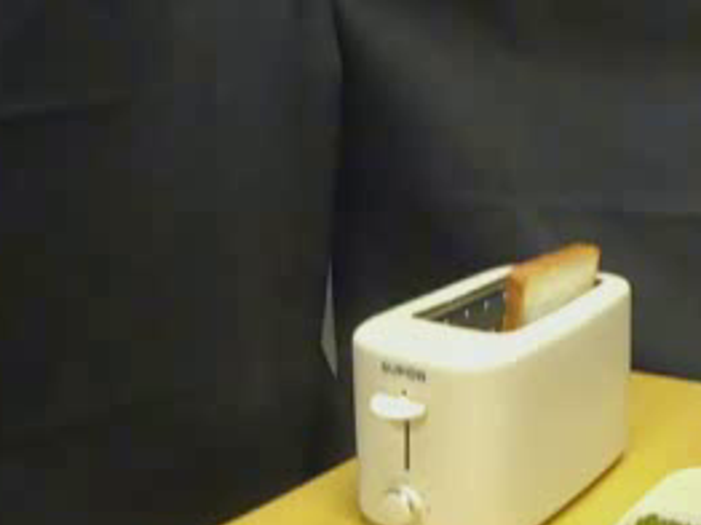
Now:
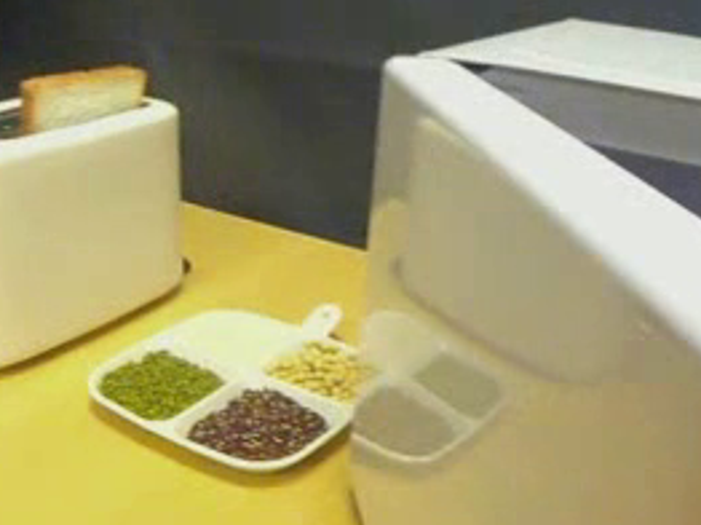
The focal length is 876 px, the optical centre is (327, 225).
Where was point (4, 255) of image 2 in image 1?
[513, 444]
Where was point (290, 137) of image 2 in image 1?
[676, 291]
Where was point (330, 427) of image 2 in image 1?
out of view
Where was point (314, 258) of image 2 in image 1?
out of view
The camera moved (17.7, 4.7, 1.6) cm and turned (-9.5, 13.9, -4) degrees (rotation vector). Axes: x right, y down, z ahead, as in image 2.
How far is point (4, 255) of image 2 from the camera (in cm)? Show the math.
Same point in image 1: (513, 444)
Lens distortion: too large to triangulate
Depth by eye ≈ 50.9 cm
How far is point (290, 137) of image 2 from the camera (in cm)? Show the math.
Same point in image 1: (676, 291)
Lens distortion: too large to triangulate
Depth by eye ≈ 86.8 cm
